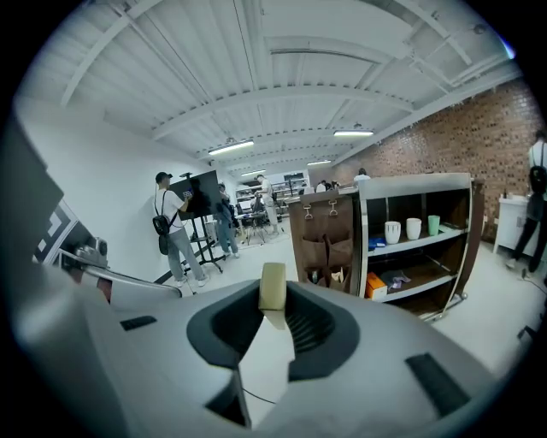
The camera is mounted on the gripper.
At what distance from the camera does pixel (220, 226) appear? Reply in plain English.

In this image, the depth of pixel (220, 226) is roughly 2.47 m.

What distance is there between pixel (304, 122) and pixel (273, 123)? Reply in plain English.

The segment joining pixel (304, 122) and pixel (273, 123) has a length of 0.77 m.

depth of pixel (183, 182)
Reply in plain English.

The camera's distance to pixel (183, 182) comes out to 1.96 m.

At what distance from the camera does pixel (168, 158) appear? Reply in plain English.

The distance from the camera to pixel (168, 158) is 2.34 m.

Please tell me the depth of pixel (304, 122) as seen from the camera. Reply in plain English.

The image puts pixel (304, 122) at a depth of 2.73 m.

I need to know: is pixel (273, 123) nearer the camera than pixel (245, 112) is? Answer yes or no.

No.

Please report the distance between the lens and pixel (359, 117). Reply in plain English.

The depth of pixel (359, 117) is 2.36 m.

